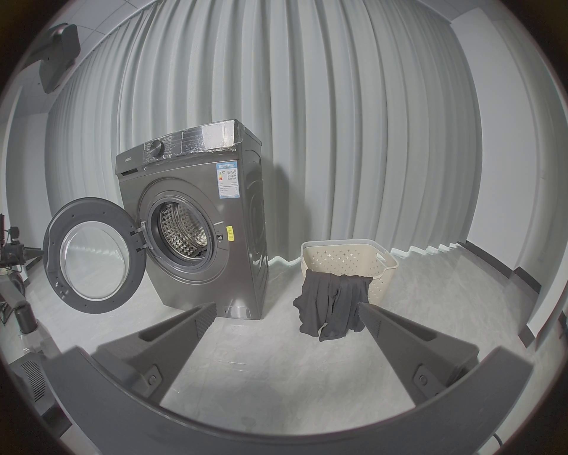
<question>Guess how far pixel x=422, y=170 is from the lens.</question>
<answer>Somewhere near 89.7 centimeters.</answer>
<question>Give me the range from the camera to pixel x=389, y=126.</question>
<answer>83.8 centimeters from the camera.</answer>
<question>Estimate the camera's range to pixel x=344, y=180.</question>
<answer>Approximately 97.9 centimeters.</answer>
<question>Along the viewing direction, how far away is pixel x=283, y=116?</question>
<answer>Pixel x=283, y=116 sits about 82.9 centimeters away.</answer>
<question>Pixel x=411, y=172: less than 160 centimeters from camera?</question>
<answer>yep</answer>
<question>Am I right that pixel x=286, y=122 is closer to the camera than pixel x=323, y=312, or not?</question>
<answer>nope</answer>
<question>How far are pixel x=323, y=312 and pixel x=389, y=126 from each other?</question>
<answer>About 123.4 centimeters, straight-line.</answer>
